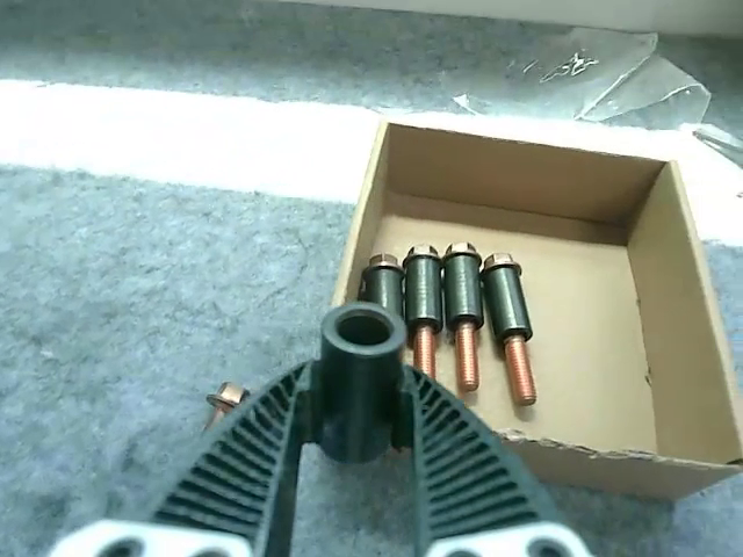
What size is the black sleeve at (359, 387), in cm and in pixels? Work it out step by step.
Real size ≈ 3.7 cm
Edges: (353, 462), (366, 303)
Size in the image = √((366 - 353)² + (462 - 303)²) = 160 px
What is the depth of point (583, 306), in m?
0.27
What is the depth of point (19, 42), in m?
0.37
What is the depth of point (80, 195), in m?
0.29
